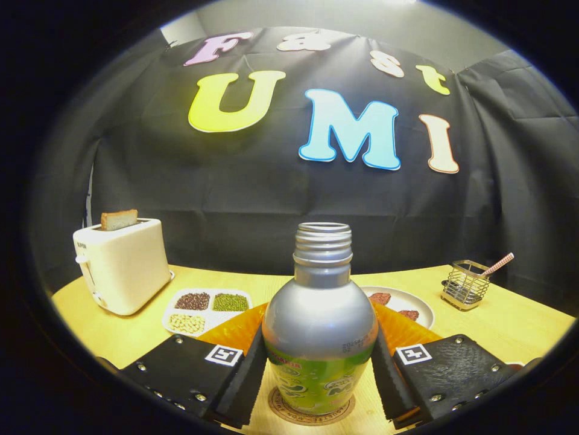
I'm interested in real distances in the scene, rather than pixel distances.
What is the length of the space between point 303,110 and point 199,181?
1.257ft

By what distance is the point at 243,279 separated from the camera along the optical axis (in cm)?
44.2

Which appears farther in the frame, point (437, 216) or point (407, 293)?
point (437, 216)

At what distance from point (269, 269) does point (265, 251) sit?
6.2cm

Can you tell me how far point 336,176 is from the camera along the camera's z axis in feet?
1.74

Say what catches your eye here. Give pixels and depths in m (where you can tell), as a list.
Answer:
- plate (405,302): 0.298 m
- toaster (122,265)
- divided tray (206,309): 0.284 m
- orange cloth (237,329): 0.096 m
- bottle (319,329): 0.075 m
- wire holder (465,284)

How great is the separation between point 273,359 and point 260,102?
2.154 feet

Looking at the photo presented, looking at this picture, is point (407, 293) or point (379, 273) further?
point (379, 273)

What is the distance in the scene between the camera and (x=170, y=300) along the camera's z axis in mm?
290

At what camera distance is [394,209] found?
1.779 ft

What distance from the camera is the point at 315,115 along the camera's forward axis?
51.3 cm

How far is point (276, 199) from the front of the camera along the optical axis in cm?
53.1

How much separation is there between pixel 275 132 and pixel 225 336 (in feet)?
1.82

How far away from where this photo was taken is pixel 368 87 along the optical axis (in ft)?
1.68

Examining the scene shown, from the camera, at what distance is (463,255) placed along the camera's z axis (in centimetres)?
57.8

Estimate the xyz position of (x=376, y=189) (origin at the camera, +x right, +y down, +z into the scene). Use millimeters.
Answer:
(251, -97, 536)

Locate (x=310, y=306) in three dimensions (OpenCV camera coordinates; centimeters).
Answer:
(0.8, 4.8, 8.4)

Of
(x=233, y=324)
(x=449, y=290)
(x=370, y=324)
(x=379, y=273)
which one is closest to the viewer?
(x=370, y=324)
